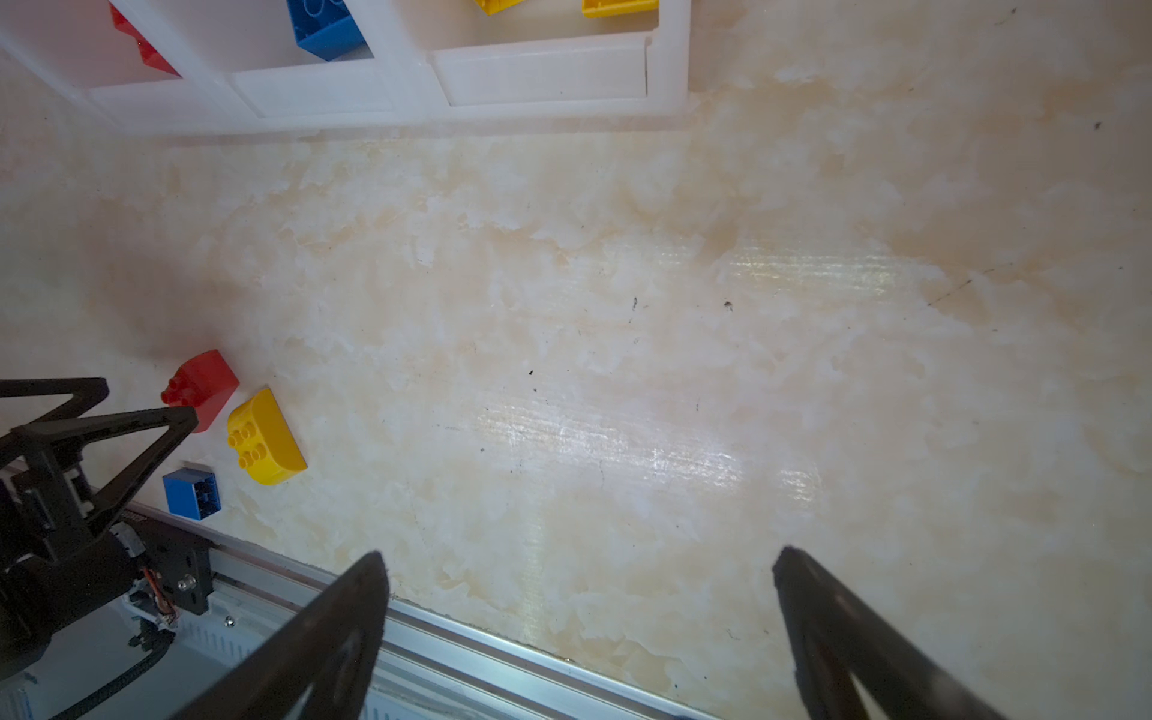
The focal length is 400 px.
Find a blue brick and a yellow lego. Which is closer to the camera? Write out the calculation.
Blue brick: pixel (189, 486), depth ≈ 32.4 cm
Yellow lego: pixel (261, 441), depth ≈ 28.6 cm
Depths: 28.6 < 32.4
Answer: yellow lego
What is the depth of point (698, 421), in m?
0.210
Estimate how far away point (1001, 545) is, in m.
0.178
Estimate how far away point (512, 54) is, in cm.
16.2
